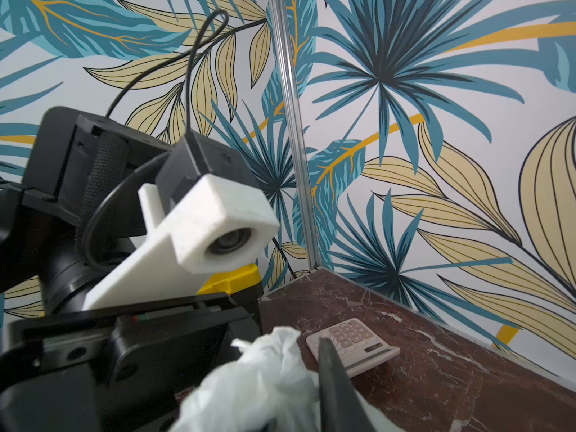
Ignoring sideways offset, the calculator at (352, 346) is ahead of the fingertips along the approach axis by 22.3 centimeters.
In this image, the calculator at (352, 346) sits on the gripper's right.
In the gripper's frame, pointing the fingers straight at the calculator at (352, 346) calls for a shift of 9.8 centimeters to the right and 30.0 centimeters down.
